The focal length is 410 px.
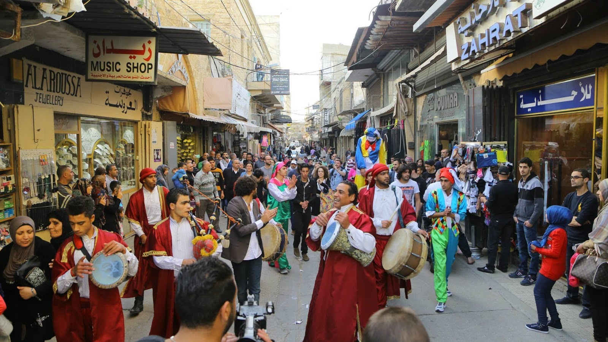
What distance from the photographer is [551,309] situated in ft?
15.2

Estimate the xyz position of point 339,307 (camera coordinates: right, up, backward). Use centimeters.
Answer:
(32, -126, -378)

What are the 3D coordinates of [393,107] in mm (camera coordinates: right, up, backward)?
(3440, 2432, -15805)

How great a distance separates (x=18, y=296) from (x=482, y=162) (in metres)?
6.95

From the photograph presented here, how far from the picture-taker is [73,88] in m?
7.66

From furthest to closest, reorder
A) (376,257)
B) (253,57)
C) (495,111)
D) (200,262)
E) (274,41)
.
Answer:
1. (274,41)
2. (253,57)
3. (495,111)
4. (376,257)
5. (200,262)

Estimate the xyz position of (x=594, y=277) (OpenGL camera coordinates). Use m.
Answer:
(2.80, -1.03, -3.97)

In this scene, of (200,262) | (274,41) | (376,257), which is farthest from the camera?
(274,41)

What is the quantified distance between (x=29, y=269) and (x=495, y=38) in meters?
6.32

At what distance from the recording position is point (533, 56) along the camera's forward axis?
626 centimetres

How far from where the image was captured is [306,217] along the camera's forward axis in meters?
7.86

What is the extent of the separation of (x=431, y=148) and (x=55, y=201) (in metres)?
10.4

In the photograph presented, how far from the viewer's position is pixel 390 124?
18141 millimetres

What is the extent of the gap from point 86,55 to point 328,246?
5425 mm

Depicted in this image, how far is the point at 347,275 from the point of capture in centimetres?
379

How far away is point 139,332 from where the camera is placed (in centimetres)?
486

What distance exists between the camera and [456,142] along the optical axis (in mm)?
11203

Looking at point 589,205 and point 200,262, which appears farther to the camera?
point 589,205

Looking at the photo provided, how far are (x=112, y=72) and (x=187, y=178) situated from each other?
10.7 ft

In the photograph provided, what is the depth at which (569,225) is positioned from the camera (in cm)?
516

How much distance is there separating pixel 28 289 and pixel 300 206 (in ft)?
16.1

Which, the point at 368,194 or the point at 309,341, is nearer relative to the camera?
the point at 309,341

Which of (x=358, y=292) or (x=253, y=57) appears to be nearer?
(x=358, y=292)
